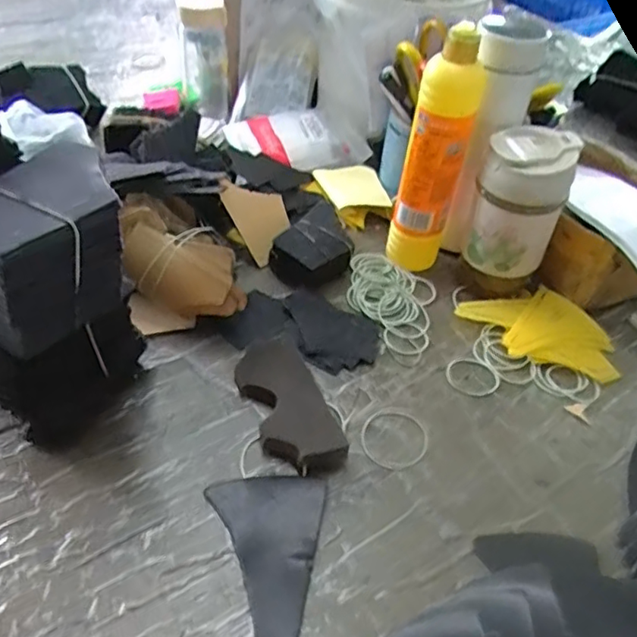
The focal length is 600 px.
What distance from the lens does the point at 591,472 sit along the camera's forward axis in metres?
0.468

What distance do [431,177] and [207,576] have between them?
1.255ft

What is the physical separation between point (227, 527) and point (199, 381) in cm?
13.4

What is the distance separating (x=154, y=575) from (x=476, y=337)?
34.3 centimetres

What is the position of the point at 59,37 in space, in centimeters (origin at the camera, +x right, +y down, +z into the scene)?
(-42.2, -45.8, 98.2)

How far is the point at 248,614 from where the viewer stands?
1.225ft

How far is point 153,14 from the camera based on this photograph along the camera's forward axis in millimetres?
1075

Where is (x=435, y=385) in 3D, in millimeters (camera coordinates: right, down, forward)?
(101, 58, 521)

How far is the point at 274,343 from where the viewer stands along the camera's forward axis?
52.2cm

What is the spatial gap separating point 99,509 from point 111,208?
0.681 ft

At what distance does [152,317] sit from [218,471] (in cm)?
16.0

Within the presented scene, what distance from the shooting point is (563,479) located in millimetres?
462

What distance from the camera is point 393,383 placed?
51.9 centimetres

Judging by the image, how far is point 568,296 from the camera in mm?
604

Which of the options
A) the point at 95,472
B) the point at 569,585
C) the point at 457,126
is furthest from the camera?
the point at 457,126

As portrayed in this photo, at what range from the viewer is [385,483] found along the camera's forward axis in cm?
45.1

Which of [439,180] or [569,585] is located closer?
[569,585]

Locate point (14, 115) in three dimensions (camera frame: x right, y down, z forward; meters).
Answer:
(-0.313, -0.209, 0.621)

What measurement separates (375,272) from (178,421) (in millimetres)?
255

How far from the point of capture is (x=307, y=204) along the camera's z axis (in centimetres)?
68.7

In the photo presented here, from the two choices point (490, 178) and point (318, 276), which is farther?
point (318, 276)

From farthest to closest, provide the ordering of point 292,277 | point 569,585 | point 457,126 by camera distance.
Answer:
point 292,277 → point 457,126 → point 569,585
